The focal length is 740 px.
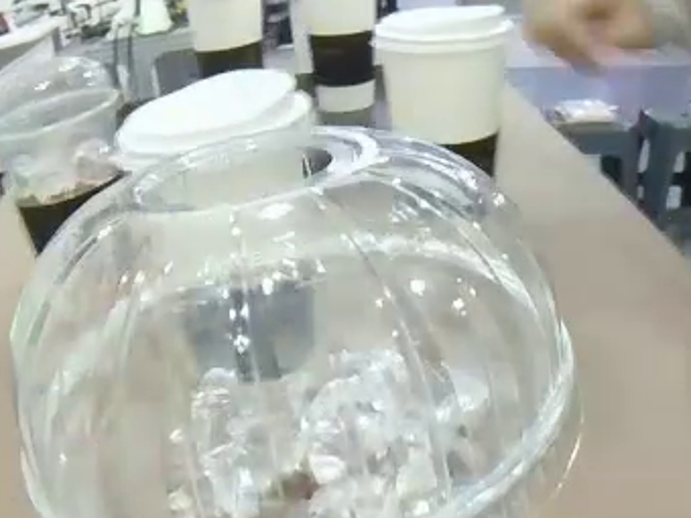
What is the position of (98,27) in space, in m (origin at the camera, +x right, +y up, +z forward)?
(-0.914, 0.868, 2.535)

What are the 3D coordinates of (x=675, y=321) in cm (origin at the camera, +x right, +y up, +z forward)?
(20.6, -3.6, 42.6)

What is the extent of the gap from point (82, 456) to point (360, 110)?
0.750m

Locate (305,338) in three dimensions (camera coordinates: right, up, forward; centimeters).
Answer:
(-0.6, -1.1, 10.2)

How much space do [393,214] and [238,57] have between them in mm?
701

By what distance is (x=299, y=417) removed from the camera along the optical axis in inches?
3.89

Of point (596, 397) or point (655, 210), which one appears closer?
point (596, 397)

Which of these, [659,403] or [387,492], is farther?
[659,403]

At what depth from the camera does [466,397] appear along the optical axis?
0.331 ft

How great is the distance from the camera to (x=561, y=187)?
2.013 ft

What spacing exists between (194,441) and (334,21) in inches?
28.48

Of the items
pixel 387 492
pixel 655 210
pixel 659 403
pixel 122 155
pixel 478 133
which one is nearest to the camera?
pixel 387 492

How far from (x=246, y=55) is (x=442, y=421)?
72.7 cm

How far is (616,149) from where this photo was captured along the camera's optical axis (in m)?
2.206

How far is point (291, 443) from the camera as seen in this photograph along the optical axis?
9.8 centimetres

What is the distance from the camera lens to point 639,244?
0.514 metres

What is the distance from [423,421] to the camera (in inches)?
3.89

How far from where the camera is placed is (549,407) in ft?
0.338

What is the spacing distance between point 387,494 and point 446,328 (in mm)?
25

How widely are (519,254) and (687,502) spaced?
0.253 m

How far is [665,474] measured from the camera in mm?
317

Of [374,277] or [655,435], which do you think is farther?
[655,435]

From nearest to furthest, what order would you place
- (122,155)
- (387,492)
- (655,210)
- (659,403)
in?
(387,492) → (122,155) → (659,403) → (655,210)
